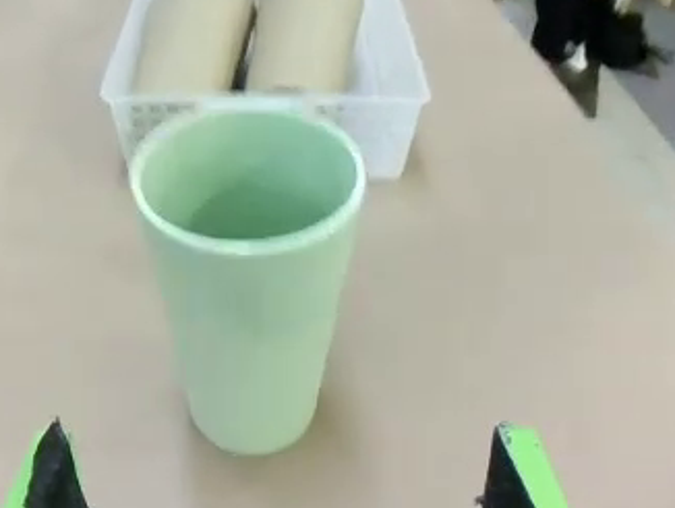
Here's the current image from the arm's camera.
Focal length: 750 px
Input: The surface at (114, 94) from the surface at (584, 3), distance? Give it in mm. Number only.
Output: 2053
Input: I want to know how far the surface at (584, 3) is from the camera. Give it in mm. Number only.
Output: 2167
Input: what's the real distance the surface at (81, 469) to the surface at (69, 17)
Give it in mm. Number only.
Output: 486
Input: If I'm looking through this camera, how far away is the surface at (81, 469)? Give it in mm. Number only.
Output: 349
Input: Quick one: depth of the surface at (114, 94)? Give it in mm. Number only.
Output: 460
